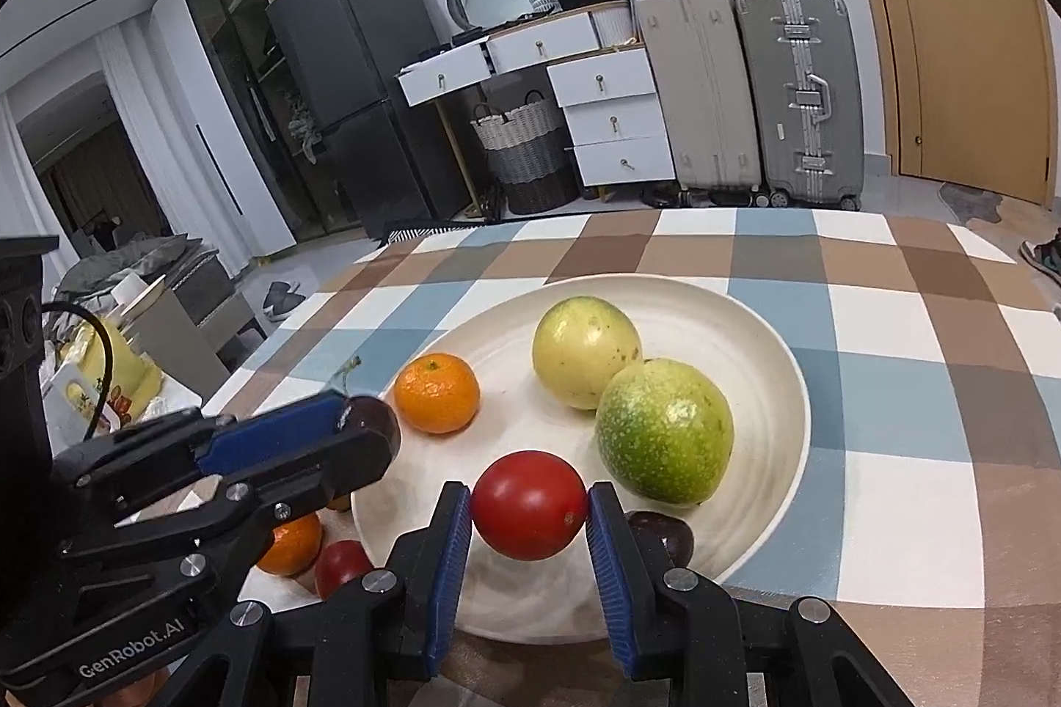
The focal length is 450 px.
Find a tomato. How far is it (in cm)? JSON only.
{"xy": [527, 499], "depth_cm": 11.6}
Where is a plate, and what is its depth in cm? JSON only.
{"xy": [540, 602], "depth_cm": 15.7}
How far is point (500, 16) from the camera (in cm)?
161.7
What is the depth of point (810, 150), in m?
1.11
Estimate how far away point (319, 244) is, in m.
2.81
